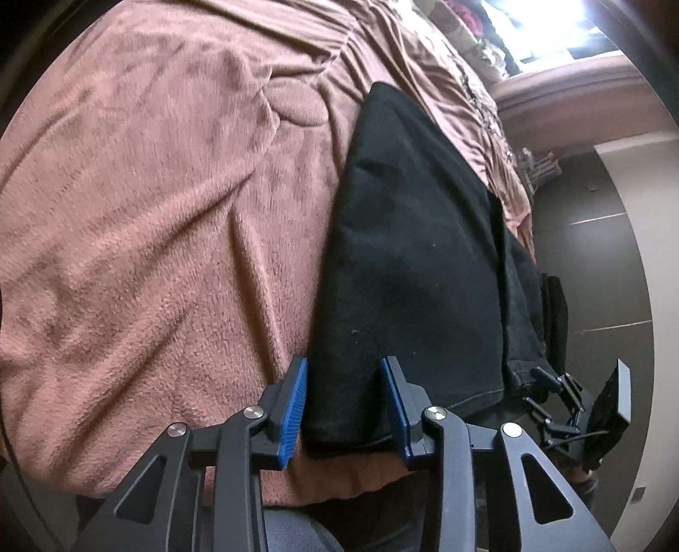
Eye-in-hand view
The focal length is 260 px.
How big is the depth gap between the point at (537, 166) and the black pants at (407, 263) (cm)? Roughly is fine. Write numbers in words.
one hundred two centimetres
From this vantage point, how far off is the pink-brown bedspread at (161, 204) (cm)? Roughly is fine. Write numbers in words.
eight centimetres
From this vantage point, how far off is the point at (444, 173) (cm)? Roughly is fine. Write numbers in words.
twenty-one centimetres
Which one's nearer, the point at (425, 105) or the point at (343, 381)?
the point at (343, 381)
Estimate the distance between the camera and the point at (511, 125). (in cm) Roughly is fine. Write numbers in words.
one hundred ten centimetres
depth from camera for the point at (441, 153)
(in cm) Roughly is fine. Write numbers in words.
twenty-one centimetres
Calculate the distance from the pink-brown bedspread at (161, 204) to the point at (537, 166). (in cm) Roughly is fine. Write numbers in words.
one hundred ninety centimetres
